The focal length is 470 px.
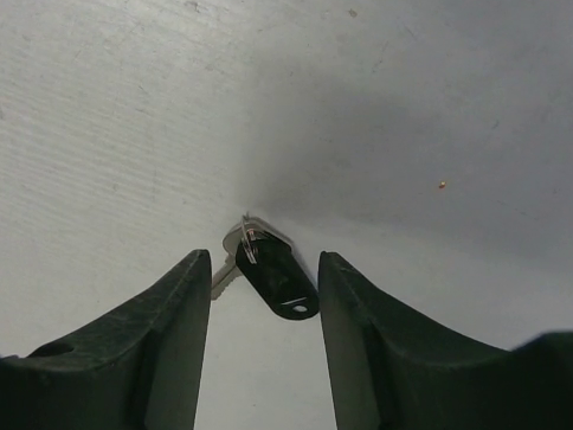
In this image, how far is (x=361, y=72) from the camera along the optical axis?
5.34 inches

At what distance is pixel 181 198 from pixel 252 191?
2.7cm

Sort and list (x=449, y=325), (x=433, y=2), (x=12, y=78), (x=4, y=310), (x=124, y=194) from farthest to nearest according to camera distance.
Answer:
(x=4, y=310)
(x=449, y=325)
(x=124, y=194)
(x=12, y=78)
(x=433, y=2)

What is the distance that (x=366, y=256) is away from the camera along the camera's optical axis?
17.9cm

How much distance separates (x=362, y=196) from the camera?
0.163 metres

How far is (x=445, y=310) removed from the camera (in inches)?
7.61

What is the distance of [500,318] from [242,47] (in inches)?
5.78

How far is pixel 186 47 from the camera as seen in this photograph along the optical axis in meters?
0.136

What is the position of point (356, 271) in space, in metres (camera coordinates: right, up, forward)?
(0.017, -0.014, 0.117)

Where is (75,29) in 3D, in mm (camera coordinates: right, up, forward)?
(-64, 56, 136)

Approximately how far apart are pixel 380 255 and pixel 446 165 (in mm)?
44

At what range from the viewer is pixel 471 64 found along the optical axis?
0.430ft

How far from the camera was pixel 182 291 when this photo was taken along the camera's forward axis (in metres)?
0.102

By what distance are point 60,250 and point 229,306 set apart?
0.250 ft

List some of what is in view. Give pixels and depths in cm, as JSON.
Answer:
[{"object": "black-tagged key", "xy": [277, 273], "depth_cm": 18.1}]

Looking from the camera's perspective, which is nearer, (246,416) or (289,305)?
(289,305)

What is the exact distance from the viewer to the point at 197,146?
157mm

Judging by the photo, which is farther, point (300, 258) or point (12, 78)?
point (300, 258)
